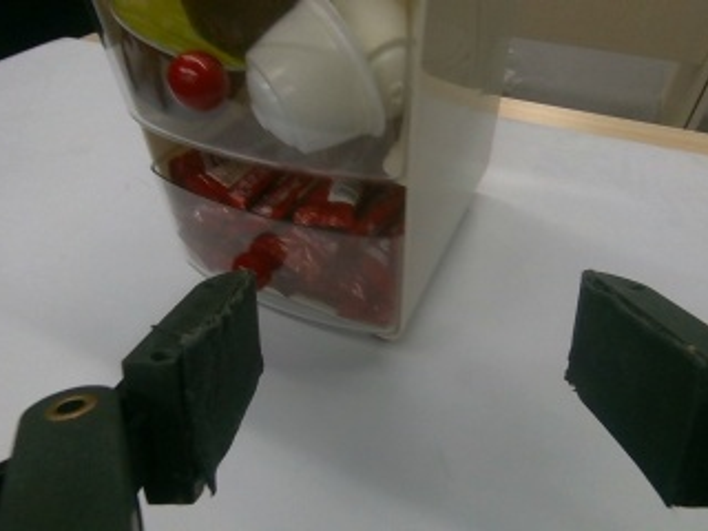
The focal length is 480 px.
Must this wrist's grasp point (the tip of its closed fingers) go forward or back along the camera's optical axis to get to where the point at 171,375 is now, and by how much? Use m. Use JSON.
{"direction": "back", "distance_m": 0.046}

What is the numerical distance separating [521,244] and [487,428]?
127 mm

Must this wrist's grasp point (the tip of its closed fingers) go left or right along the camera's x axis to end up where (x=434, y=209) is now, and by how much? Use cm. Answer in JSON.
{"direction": "right", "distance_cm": 2.2}

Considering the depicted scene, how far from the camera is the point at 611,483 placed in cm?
18.9

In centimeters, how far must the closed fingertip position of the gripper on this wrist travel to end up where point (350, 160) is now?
6.4

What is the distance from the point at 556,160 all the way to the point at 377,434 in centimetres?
25.8

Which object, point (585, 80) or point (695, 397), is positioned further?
point (585, 80)

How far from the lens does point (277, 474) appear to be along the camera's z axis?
0.649 ft

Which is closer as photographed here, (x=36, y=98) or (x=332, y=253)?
(x=332, y=253)

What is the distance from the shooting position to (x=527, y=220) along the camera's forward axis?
0.31 meters

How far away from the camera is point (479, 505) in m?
0.19

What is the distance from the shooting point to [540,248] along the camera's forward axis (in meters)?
0.29

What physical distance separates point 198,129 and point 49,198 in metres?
0.23

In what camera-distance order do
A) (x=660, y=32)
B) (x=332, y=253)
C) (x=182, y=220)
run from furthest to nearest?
(x=660, y=32) > (x=182, y=220) > (x=332, y=253)

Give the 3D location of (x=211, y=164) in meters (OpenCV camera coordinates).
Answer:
(-0.059, -0.042, 0.202)

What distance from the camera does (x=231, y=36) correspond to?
15.4cm

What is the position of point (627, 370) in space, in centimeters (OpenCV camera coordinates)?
(4.5, 1.7, 7.8)

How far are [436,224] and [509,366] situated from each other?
0.08 metres

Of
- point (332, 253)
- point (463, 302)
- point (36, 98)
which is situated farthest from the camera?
point (36, 98)

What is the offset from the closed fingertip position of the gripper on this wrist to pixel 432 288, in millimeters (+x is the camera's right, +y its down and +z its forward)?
(31, 7, 157)

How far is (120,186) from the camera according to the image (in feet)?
1.15

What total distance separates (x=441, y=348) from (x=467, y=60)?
0.13 metres

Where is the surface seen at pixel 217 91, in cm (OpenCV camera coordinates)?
(-4.0, -5.2, 14.4)

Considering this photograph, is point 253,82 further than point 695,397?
Yes

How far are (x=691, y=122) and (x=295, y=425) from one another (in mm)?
1704

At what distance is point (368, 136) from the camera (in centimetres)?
15.3

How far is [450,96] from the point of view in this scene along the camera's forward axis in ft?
0.58
